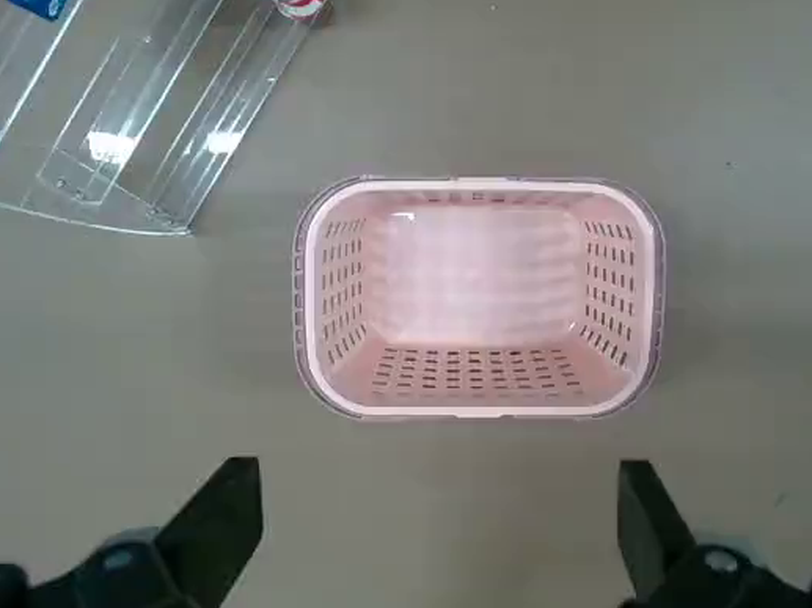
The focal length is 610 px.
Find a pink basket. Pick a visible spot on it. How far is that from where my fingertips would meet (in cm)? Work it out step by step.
Where the fingertips would meet: pixel (443, 468), depth ≈ 15.6 cm
Pink basket: pixel (457, 297), depth ≈ 66.6 cm
Forward = object depth - fingertip depth = 66.6 - 15.6 = 51.0 cm
Right of the fingertips ≈ -1.1 cm
Down from the fingertips ≈ -2.2 cm
Distance = √(forward² + right² + down²) = √(51.0² + (-1.1)² + (-2.2)²) = 51.1 cm
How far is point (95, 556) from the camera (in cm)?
9.6
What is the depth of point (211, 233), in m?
0.653
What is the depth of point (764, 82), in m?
0.654
